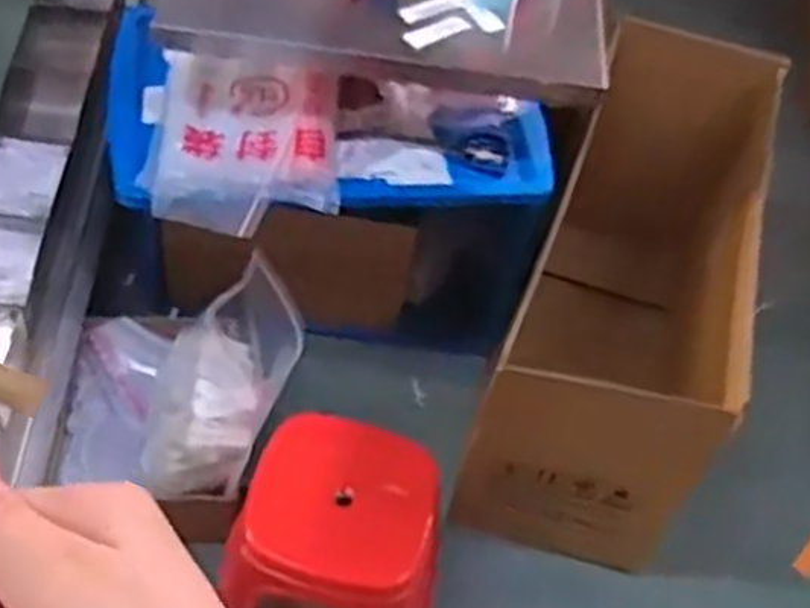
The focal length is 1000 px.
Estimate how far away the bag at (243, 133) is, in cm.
141.0
